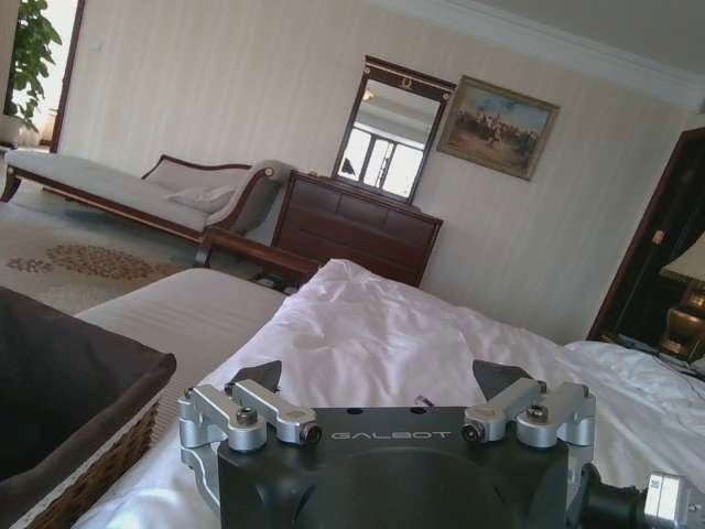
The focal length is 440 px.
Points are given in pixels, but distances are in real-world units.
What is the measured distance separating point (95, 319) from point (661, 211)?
12.001 feet

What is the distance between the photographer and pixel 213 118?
11.295 feet

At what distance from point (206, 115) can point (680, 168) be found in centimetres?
357.8

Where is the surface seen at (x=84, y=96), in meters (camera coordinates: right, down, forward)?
(-2.192, -1.405, 3.474)

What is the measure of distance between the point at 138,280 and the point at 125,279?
0.223 ft

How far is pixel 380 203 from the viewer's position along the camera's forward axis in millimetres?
3045

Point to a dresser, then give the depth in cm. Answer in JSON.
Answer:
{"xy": [355, 226], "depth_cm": 308.6}

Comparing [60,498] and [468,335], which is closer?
[60,498]

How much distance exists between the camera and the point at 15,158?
291.3 cm

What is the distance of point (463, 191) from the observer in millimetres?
3416

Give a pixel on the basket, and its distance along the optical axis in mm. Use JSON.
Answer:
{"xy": [66, 380], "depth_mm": 541}

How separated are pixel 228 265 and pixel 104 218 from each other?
3.674 ft

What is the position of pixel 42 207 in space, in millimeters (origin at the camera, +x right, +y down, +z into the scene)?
(-2283, -458, 3135)

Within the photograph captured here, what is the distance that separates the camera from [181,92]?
11.228ft

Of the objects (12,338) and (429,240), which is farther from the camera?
(429,240)

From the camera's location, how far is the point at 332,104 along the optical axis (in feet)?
11.039

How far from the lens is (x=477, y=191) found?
3.408m

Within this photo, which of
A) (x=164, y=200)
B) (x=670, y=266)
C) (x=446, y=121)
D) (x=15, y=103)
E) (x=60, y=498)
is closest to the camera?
(x=60, y=498)

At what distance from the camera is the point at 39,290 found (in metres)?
1.949
